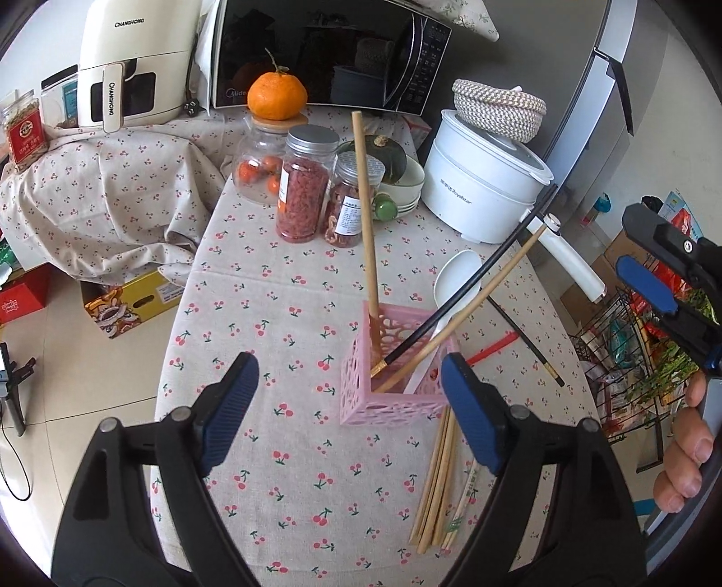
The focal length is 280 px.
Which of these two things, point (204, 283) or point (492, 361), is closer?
point (204, 283)

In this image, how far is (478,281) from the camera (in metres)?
0.190

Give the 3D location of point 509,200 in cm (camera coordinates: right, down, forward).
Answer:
(25.7, -13.3, 37.7)

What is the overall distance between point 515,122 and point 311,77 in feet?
1.136

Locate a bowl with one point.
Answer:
[410,184]

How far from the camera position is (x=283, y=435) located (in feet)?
0.700

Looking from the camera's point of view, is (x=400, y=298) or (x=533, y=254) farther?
(x=533, y=254)

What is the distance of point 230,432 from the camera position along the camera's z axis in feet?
0.254

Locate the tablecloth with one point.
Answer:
(280, 325)

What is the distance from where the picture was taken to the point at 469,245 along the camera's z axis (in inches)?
18.07

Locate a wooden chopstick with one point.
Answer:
(366, 217)

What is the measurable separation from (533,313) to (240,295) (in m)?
0.445

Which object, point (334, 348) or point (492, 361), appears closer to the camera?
point (334, 348)

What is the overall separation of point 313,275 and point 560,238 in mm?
416

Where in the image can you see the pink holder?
(393, 407)

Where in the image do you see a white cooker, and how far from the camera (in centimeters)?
[488,185], 37.3 centimeters

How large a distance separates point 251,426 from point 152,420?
0.404 metres

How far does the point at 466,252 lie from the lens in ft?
0.621

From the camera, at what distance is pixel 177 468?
1.86 inches

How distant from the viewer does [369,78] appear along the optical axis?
0.422 metres

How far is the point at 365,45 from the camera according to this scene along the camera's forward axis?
0.358 metres

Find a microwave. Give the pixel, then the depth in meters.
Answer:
(325, 50), 0.344 meters

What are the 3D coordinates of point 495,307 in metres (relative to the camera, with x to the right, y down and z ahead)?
(0.221, 0.036, 0.376)
